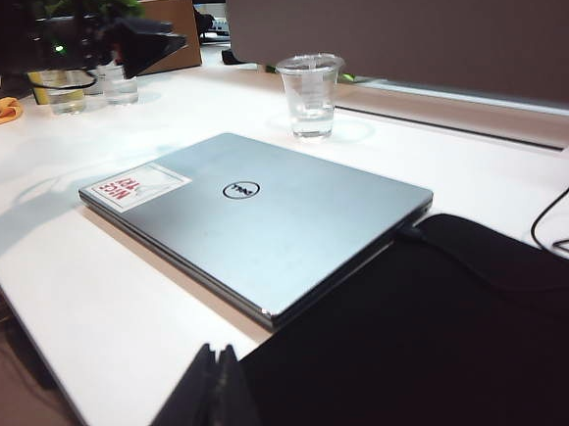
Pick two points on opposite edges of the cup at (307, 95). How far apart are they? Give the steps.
Physical span ≈ 12.1 cm
Opposite edges: (306, 138), (310, 53)
Apparent span = √((310 - 306)² + (138 - 53)²) = 85 px
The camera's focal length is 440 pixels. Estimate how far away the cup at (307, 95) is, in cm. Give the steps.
Depth = focal length × physical span / apparent span = 440 × 12.1 / 85 = 62.6 cm
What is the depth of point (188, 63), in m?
1.185
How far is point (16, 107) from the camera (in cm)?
90.3
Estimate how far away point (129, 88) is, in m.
0.902
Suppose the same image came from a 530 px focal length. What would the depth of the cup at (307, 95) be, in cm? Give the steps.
Depth = focal length × physical span / apparent span = 530 × 12.1 / 85 = 75.4 cm
